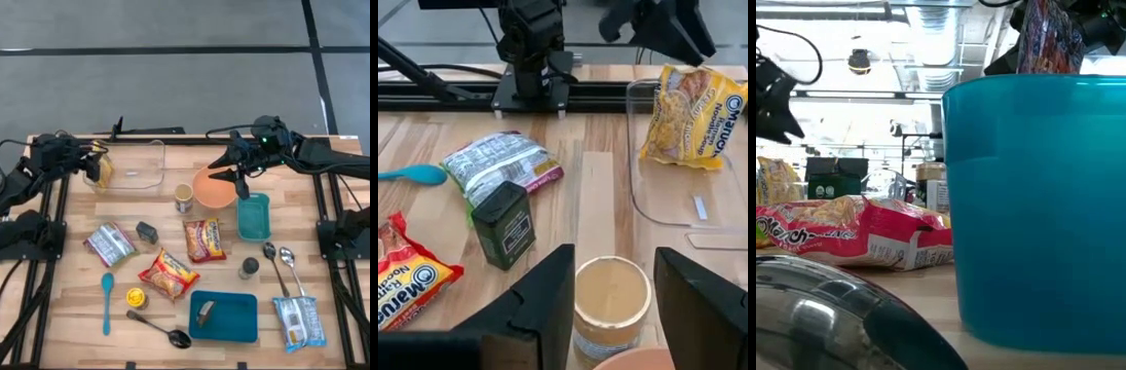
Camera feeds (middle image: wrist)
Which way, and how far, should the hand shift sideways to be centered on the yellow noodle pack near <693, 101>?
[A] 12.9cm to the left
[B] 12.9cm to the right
[B]
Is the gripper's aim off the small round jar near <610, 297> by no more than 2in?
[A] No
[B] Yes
[A]
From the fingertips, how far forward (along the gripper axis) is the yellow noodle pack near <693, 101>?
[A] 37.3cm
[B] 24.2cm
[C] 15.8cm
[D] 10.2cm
[A]
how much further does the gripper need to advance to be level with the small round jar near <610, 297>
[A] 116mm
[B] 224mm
[A]
